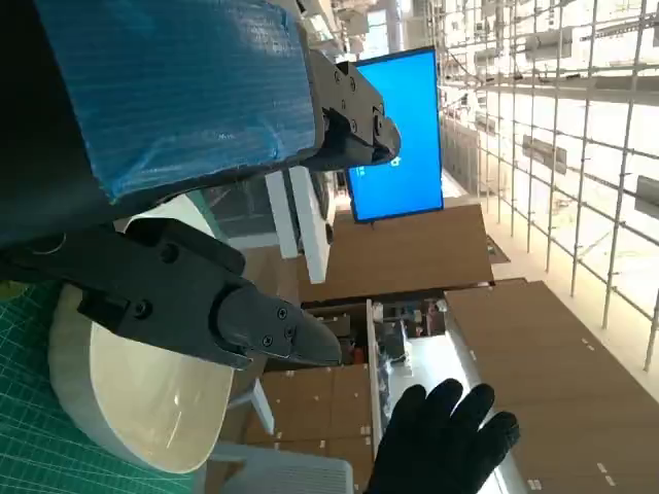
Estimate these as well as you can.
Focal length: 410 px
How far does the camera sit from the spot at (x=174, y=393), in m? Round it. 0.41
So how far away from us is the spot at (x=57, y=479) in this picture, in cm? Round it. 27
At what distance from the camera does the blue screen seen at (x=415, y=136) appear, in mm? 1416
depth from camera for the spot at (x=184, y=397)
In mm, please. 415
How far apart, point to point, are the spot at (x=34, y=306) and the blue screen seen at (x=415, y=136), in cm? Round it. 133
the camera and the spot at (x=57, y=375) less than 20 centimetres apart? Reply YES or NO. NO
